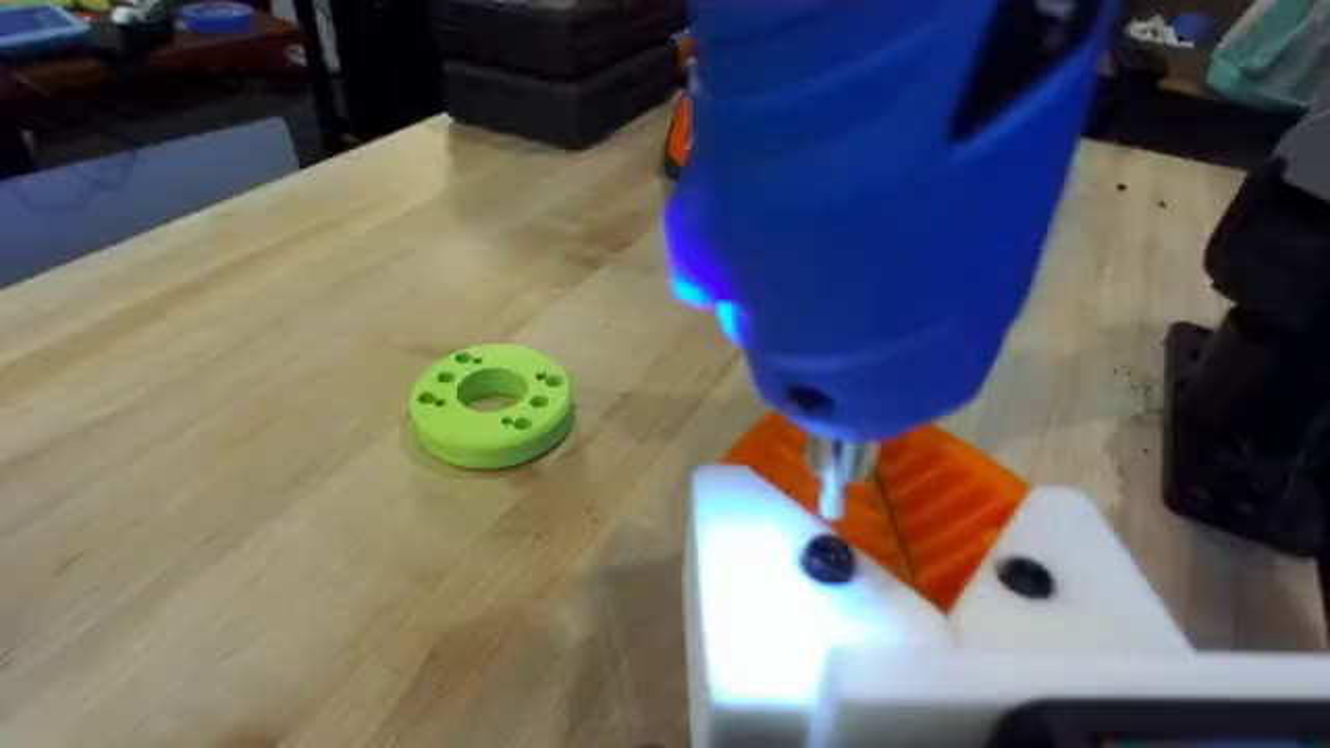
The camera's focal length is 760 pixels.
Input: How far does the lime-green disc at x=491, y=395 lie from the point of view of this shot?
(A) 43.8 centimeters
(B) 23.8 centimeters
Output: A
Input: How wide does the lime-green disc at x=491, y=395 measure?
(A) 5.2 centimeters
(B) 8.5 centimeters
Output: B
